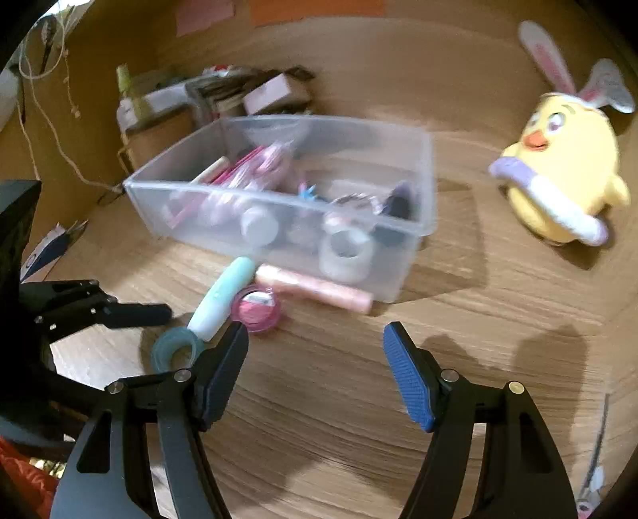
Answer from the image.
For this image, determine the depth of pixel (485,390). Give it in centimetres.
6.5 cm
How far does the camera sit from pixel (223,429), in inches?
4.5 in
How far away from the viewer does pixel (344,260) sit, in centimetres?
14.7 cm
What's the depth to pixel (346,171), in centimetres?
26.6 cm
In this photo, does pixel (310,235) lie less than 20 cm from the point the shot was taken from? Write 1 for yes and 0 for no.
1
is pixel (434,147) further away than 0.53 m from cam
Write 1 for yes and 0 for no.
0
